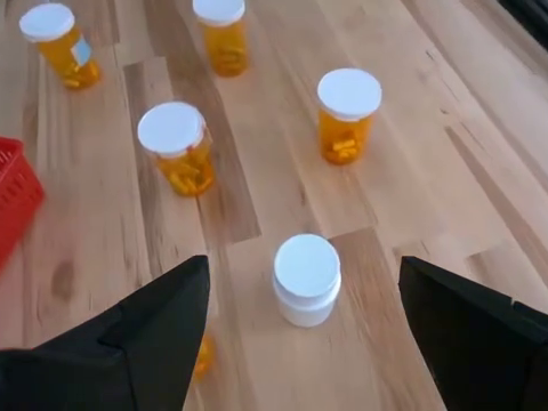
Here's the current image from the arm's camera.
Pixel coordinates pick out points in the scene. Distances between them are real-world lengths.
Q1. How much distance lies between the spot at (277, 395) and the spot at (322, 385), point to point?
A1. I get 1.1in.

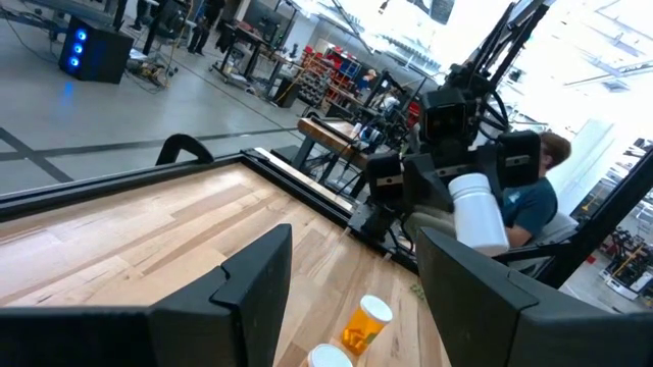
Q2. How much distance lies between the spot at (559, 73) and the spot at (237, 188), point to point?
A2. I get 209.7in.

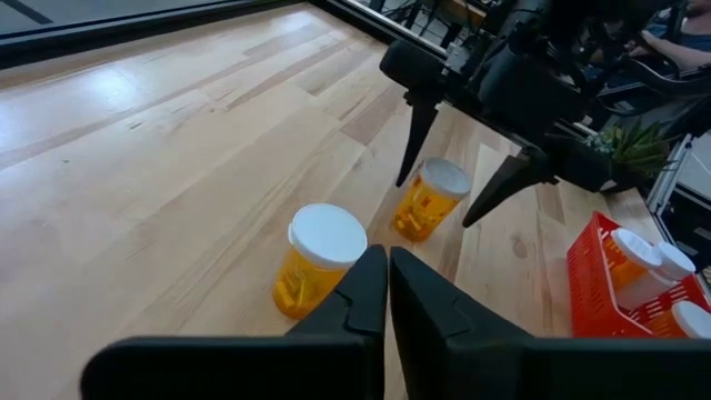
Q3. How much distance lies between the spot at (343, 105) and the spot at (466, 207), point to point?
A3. I get 7.9in.

